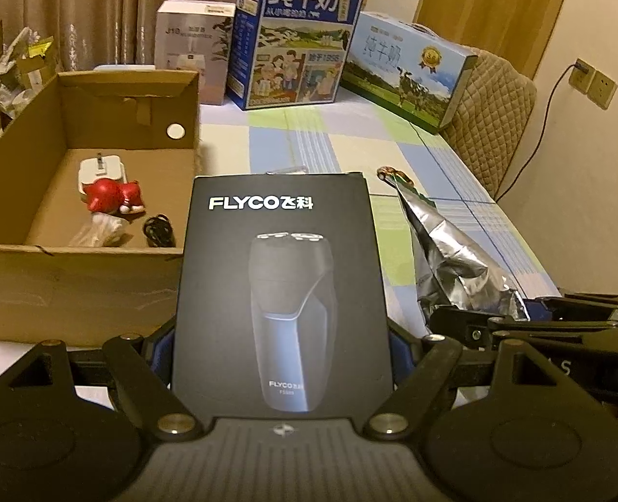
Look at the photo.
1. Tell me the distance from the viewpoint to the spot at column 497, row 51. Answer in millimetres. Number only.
853
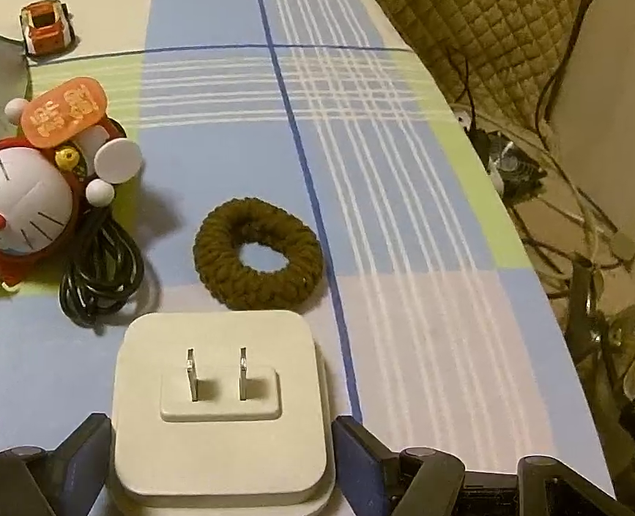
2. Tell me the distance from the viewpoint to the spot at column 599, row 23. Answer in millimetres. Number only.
718
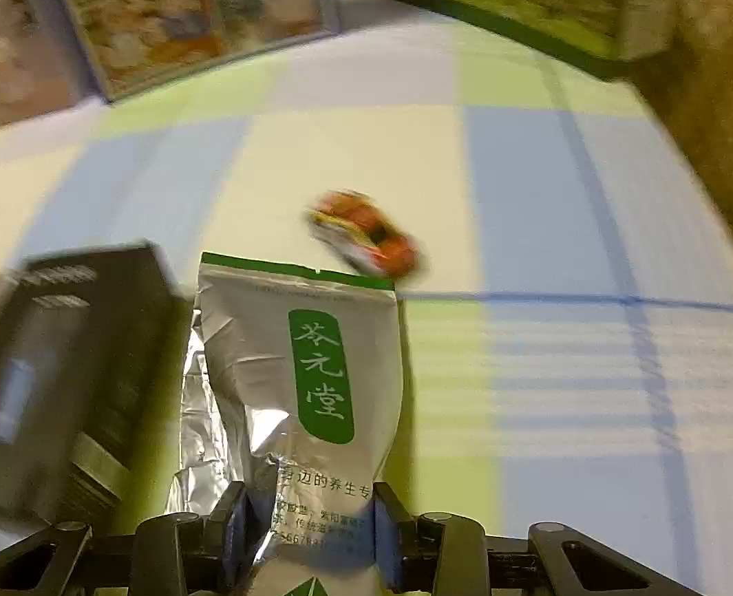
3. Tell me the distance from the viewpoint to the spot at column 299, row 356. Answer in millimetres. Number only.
146
